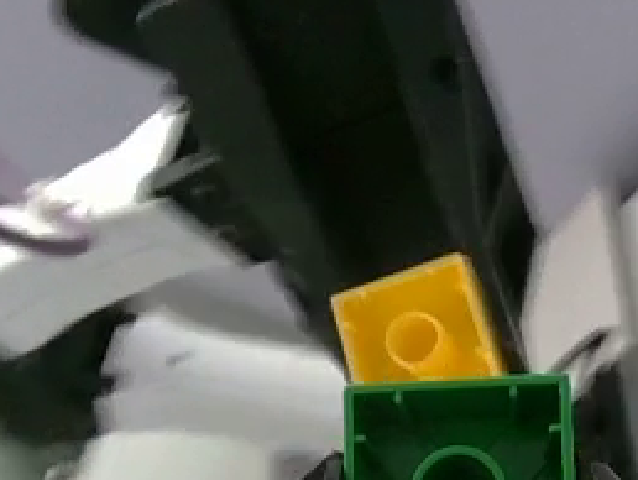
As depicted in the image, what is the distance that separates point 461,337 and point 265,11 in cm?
10.5

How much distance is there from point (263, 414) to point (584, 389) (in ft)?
0.861

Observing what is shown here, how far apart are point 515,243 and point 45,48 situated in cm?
57.5

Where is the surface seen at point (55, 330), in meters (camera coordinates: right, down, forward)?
(-0.136, 0.049, 0.543)

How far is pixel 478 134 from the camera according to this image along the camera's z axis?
0.247 metres

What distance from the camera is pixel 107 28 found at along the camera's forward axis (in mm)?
359

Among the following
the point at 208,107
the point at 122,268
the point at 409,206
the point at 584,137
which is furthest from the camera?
the point at 584,137

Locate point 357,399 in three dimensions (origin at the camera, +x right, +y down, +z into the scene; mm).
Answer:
(5, 22, 137)

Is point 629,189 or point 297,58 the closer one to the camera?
point 297,58

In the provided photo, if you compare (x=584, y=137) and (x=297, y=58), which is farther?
(x=584, y=137)

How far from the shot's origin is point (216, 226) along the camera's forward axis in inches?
17.03

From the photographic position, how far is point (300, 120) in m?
0.279

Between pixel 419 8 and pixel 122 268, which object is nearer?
pixel 419 8

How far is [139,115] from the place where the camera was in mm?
787

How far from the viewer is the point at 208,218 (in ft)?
1.413

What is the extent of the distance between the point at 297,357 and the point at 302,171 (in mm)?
345

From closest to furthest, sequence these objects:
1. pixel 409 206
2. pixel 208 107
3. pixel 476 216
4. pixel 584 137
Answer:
pixel 476 216, pixel 208 107, pixel 409 206, pixel 584 137

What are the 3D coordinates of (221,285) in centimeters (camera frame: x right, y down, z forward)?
(-7.9, 4.0, 84.2)

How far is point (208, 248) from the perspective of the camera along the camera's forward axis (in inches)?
17.86

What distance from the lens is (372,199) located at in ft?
0.945

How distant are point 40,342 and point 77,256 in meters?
0.086

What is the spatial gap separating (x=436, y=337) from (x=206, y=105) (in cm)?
8.8

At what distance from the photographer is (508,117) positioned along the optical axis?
0.800 m
